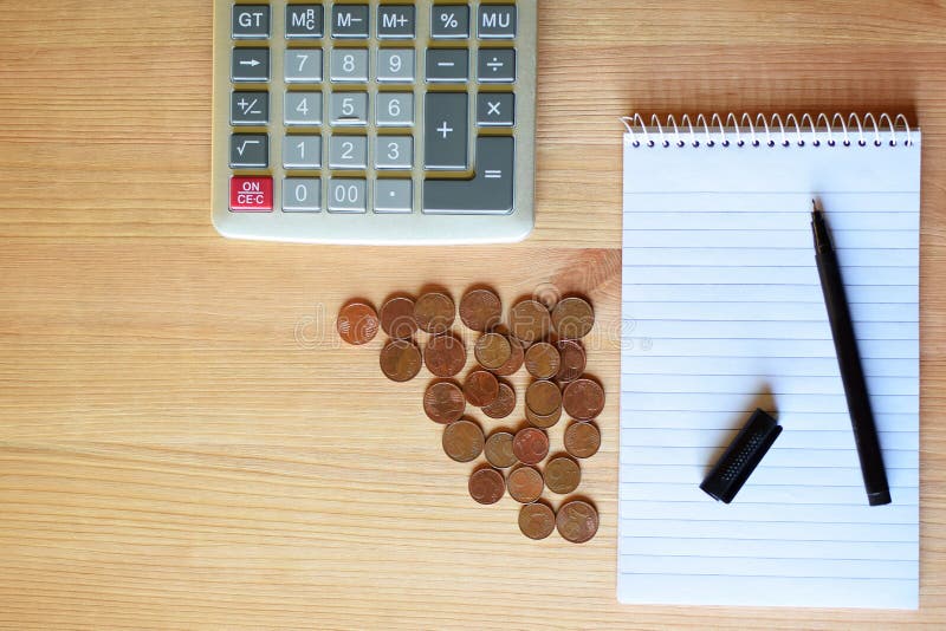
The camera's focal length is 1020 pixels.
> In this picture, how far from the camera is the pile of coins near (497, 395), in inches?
Roughly 18.1in.
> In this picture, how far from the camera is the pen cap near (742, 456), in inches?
Roughly 17.5in.
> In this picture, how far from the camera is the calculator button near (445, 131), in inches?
Roughly 17.4in.
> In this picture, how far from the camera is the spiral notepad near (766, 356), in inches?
Roughly 17.8in.
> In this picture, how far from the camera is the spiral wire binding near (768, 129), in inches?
Roughly 17.7in.
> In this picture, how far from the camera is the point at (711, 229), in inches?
Roughly 17.9in.
